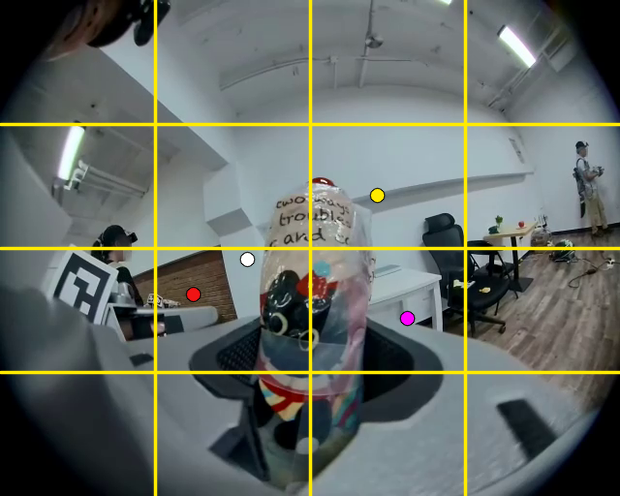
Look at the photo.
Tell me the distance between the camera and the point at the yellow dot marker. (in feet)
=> It's roughly 4.3 ft from the lens.
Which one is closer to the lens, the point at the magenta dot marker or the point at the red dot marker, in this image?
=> Closer: the point at the magenta dot marker
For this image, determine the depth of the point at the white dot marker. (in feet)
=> Maybe 4.3 ft.
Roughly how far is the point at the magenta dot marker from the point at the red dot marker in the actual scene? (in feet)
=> Estimated: 8.4 ft.
